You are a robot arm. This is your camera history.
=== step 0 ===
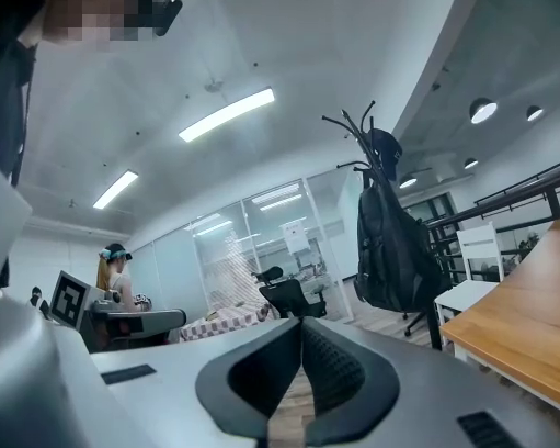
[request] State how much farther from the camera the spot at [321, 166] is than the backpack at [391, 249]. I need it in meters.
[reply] ~2.18m
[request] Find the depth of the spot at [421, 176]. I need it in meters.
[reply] ~3.52m
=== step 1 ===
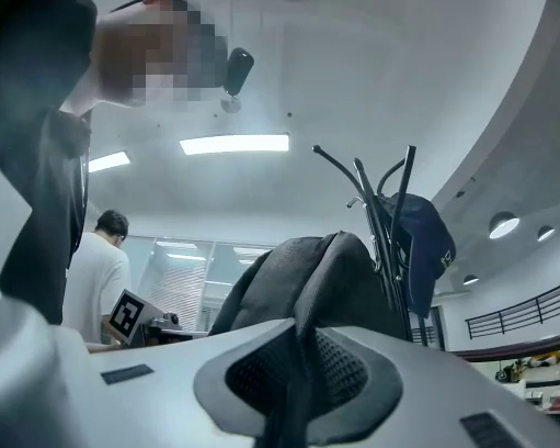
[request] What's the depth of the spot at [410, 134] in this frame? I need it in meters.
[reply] ~1.35m
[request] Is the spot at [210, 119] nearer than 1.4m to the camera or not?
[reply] no
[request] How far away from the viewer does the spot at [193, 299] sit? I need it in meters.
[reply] ~1.92m
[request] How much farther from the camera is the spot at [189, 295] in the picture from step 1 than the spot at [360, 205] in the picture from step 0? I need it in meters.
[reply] 1.32m
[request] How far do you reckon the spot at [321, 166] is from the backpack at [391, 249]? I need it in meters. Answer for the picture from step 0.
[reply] ~2.43m
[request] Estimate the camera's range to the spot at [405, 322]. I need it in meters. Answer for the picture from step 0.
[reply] ~1.32m
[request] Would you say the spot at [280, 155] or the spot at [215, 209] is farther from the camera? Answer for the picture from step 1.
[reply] the spot at [215, 209]
